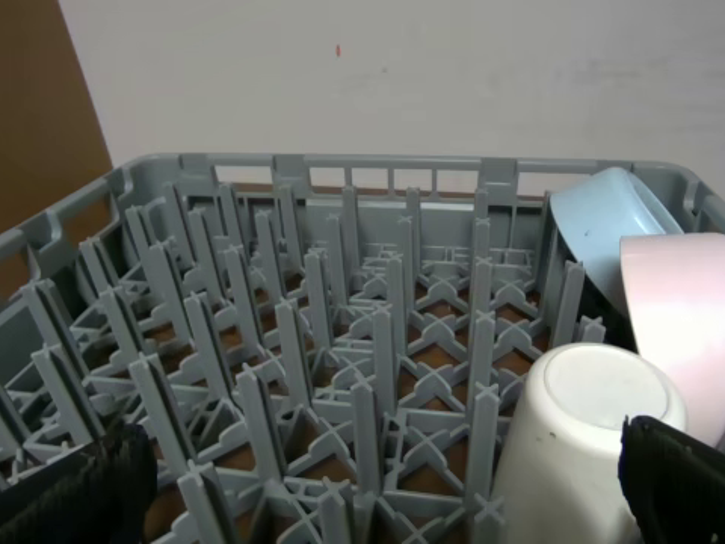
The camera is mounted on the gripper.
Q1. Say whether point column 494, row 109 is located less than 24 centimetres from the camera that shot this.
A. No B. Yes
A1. A. No

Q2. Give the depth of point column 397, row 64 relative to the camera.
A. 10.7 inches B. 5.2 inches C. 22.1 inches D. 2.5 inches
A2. C. 22.1 inches

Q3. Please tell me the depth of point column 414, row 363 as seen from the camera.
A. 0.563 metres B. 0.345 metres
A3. B. 0.345 metres

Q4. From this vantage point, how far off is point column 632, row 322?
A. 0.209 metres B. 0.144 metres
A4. A. 0.209 metres

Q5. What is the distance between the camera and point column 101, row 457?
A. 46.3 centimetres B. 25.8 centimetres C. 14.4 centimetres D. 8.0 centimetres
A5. D. 8.0 centimetres

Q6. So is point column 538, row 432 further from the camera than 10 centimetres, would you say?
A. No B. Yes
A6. B. Yes

